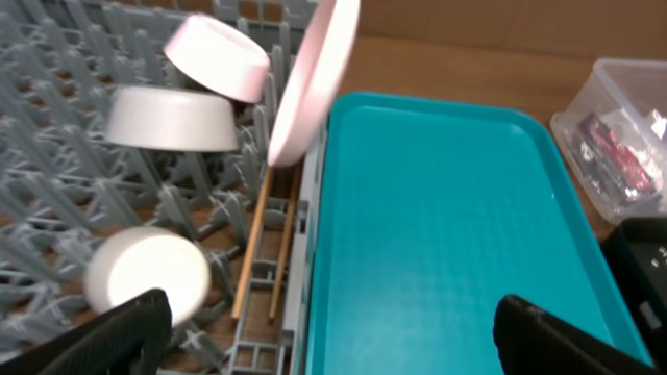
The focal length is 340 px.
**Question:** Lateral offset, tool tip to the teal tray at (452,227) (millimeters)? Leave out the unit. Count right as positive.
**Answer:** 131

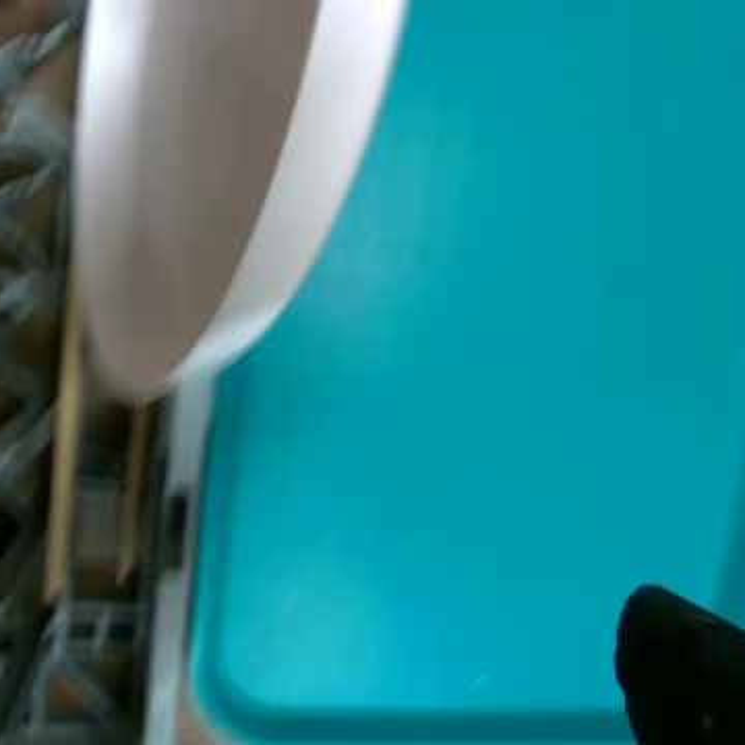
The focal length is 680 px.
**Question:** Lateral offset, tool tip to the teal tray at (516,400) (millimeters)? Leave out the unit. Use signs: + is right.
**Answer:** 107

